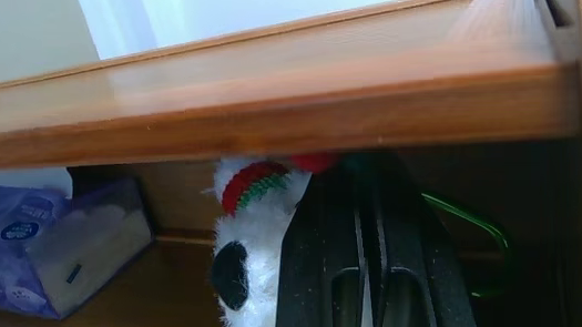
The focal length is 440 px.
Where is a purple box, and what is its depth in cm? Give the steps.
Pixel: (50, 244)
Edges: (57, 191), (66, 316)
Size in the image = sqrt((66 - 57)^2 + (316 - 191)^2) = 125 px
Physical size ≈ 9.4 cm
Distance = focal length * physical size / size in the image = 440 * 9.4 / 125 = 33.1 cm
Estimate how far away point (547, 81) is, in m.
0.07
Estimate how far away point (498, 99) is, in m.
0.07
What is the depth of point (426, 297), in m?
0.07
